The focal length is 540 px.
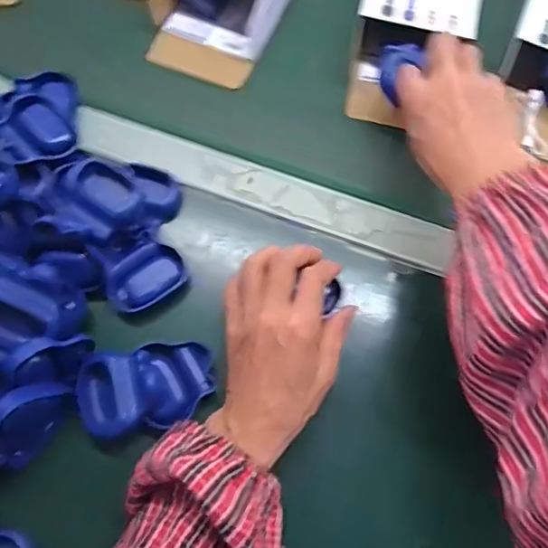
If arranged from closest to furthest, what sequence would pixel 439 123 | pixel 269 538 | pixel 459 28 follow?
1. pixel 269 538
2. pixel 439 123
3. pixel 459 28

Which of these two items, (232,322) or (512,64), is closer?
(232,322)

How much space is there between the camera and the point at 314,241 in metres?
0.440

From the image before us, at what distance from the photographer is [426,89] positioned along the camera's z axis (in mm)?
388

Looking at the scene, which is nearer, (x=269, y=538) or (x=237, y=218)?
(x=269, y=538)

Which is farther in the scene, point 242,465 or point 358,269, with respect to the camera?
point 358,269

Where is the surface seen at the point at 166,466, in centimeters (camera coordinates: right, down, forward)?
(-6.3, 11.3, 31.8)

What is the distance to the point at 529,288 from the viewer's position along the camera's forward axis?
29.8 centimetres

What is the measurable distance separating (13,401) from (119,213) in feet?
0.491

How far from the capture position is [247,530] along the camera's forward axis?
30.9 centimetres

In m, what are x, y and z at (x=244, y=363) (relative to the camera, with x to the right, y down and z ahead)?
(-0.020, 0.061, 0.368)

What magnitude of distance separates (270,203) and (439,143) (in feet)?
0.473

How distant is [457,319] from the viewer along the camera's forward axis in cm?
33.6

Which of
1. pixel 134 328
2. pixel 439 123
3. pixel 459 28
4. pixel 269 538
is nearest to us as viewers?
pixel 269 538

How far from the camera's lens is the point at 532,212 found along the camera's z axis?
0.308m

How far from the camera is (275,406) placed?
352 mm

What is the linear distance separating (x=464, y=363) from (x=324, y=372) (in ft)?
0.303

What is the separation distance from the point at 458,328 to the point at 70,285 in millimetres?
271

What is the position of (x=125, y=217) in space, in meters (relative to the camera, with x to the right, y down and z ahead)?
(-0.113, -0.043, 0.412)

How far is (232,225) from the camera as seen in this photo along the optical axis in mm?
444

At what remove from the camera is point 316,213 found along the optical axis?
44.6 cm

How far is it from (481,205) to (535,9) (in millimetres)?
255

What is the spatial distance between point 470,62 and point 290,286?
0.215 m
